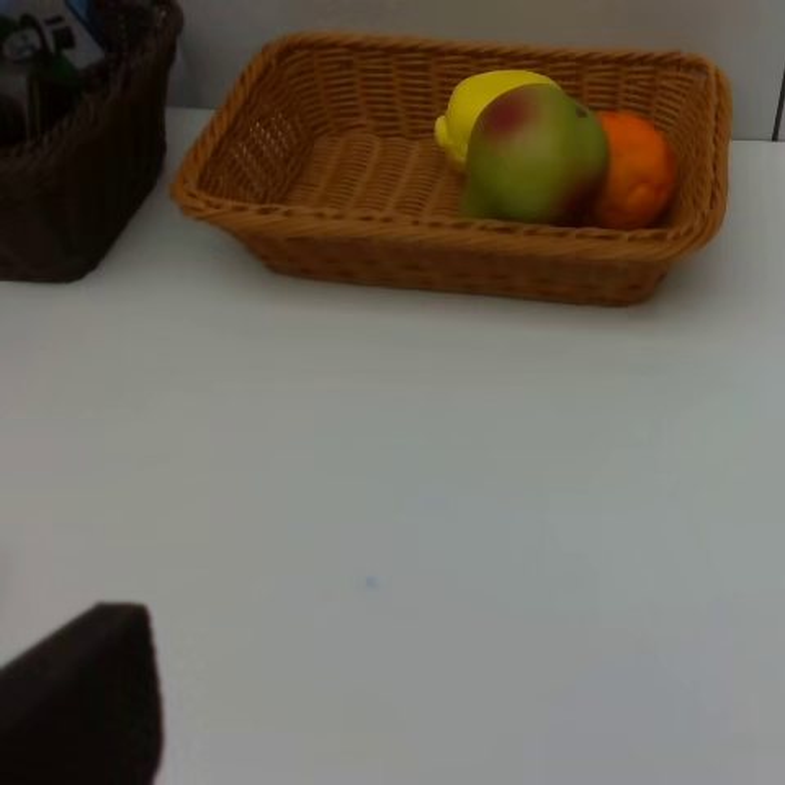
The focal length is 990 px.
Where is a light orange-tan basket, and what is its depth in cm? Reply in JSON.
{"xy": [442, 260], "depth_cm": 55.3}
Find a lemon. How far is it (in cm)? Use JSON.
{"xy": [483, 95], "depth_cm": 59.9}
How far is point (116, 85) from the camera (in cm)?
57.7
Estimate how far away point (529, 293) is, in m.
0.571
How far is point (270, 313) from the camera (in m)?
0.574
